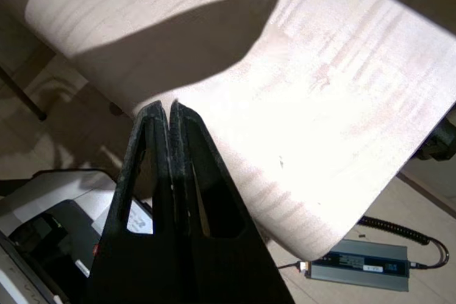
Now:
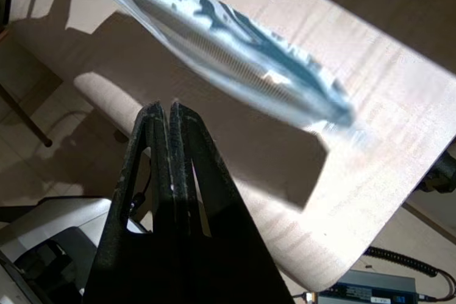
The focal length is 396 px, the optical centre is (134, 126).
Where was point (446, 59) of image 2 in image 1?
[449, 21]
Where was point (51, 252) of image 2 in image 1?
[46, 225]
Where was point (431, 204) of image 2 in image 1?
[426, 173]
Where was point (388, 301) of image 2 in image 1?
[380, 269]
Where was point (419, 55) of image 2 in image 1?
[421, 18]
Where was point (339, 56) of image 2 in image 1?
[338, 18]
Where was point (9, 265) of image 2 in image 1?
[2, 238]
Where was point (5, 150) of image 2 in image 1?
out of view
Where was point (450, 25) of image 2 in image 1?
out of view
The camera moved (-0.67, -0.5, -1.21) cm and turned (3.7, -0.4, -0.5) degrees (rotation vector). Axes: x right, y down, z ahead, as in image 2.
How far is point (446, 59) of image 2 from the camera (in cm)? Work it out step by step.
Match in image 1: (449, 21)
Lens distortion: small
Corrected for the turn = (449, 21) rotated by (-3.7, 0.4, 0.5) degrees = (450, 50)
Disparity in y = 50 - 59 = -9 px, too small to triangulate
Estimated depth ≈ 33.3 cm
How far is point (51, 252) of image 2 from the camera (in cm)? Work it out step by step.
Match in image 1: (46, 225)
Lens distortion: small
Corrected for the turn = (46, 225) rotated by (-3.7, 0.4, 0.5) degrees = (46, 252)
Disparity in x = 46 - 51 = -5 px, too small to triangulate
Estimated depth ≈ 86.8 cm
